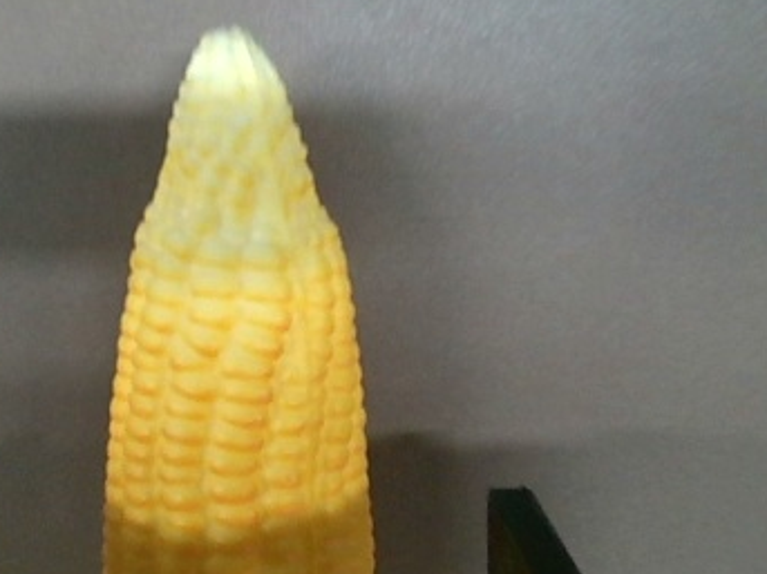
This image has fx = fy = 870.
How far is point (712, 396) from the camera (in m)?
0.17
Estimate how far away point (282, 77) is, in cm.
16.0
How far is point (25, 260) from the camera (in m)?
0.17
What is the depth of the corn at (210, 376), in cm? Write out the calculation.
Actual size ~ 4.0 cm
Edge pixels: (115, 376), (361, 376)
Size in pixels = 361 - 115 = 246 px
Depth = focal length * actual size / size in pixels = 870 * 4.0 / 246 = 14.1 cm
